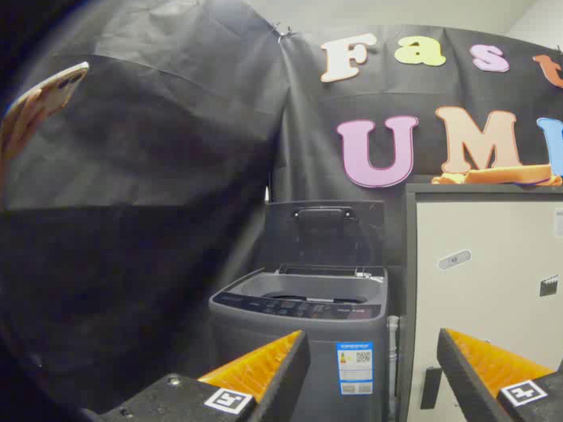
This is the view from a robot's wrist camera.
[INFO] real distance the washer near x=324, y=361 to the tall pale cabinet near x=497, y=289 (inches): 13
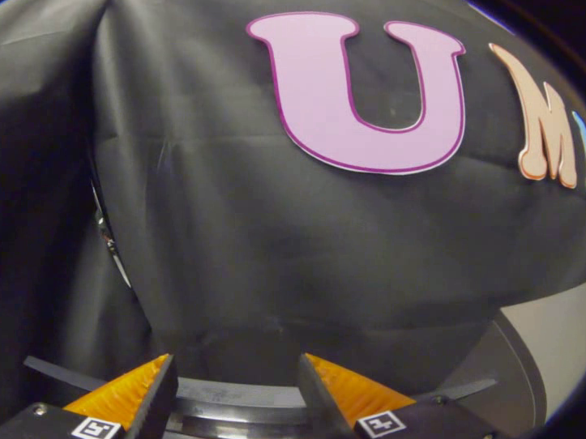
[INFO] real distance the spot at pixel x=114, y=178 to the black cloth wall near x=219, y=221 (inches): 6
